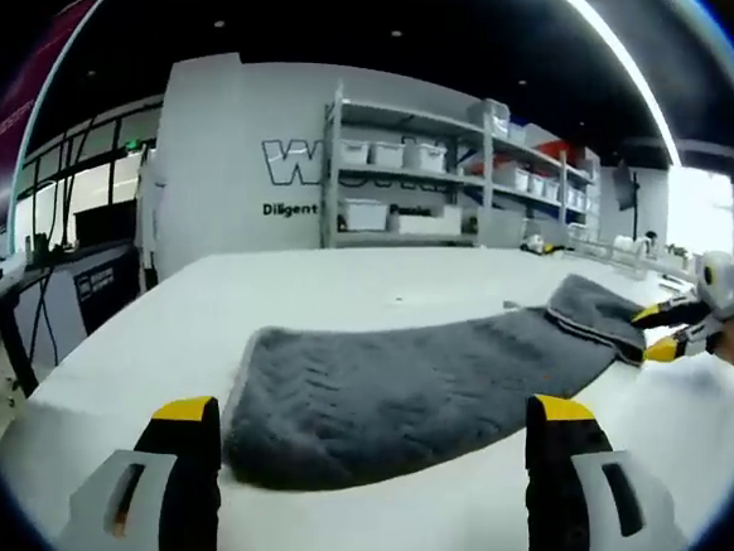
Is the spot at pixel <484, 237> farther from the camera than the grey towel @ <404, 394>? Yep.
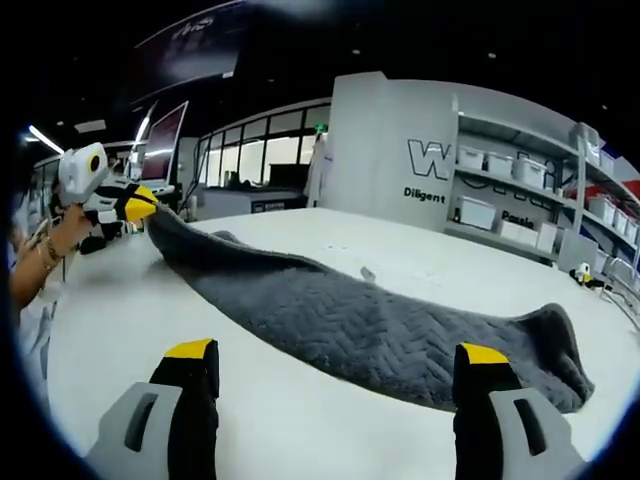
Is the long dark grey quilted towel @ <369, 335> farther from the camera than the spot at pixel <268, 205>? Nope.
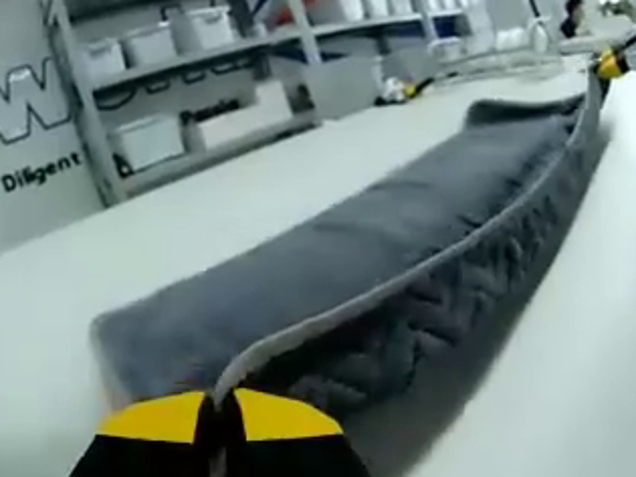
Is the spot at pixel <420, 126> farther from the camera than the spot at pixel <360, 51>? Nope.
